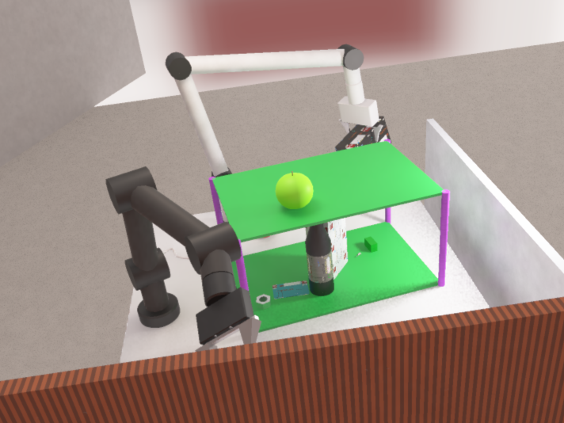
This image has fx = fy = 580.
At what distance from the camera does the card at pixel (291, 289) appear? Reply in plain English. It's about 1.41 m away.
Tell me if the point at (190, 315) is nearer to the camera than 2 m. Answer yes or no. yes
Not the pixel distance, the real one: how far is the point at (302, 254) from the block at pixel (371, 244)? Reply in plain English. Just about 0.18 m.
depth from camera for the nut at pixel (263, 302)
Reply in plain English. Around 1.35 m.
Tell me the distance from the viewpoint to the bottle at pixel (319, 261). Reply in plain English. It's roughly 1.33 m from the lens.
